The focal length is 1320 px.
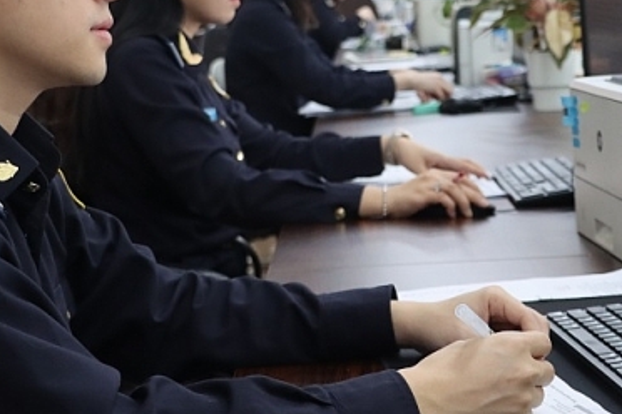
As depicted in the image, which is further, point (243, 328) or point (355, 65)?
point (355, 65)

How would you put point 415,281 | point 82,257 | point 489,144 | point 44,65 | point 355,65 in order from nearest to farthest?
point 44,65 < point 82,257 < point 415,281 < point 489,144 < point 355,65

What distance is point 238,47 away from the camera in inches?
152

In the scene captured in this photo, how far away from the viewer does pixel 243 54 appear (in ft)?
12.7

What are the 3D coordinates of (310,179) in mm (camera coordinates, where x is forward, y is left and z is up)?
(2367, 1, 50)

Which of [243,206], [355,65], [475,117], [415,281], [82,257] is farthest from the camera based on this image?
[355,65]

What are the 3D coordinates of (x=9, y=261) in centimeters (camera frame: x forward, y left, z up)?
(112, 25, -4)

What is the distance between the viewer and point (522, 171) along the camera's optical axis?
2469 mm

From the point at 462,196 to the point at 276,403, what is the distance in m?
1.21

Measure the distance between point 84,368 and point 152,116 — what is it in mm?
1510

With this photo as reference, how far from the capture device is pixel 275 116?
3.94m

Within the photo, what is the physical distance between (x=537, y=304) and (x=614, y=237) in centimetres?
31

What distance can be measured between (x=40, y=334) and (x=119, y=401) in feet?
0.26

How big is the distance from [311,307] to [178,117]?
1125 millimetres

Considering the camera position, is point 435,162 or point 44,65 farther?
point 435,162

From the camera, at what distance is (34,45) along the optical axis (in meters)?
1.20

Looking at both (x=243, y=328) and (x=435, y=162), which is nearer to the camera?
(x=243, y=328)

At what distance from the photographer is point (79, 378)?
98 cm

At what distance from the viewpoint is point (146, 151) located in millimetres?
2514

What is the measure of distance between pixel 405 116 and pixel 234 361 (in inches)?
101

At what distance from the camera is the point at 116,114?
253 centimetres

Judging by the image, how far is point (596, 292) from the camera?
1560 millimetres

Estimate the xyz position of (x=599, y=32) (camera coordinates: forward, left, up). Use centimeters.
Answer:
(242, -54, 32)
